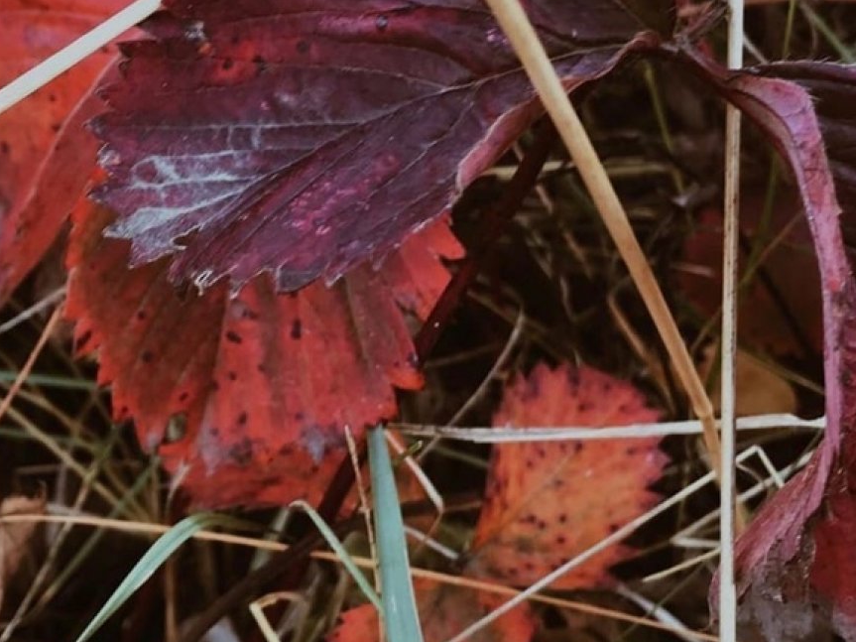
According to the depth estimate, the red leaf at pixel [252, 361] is 206mm from the camera.
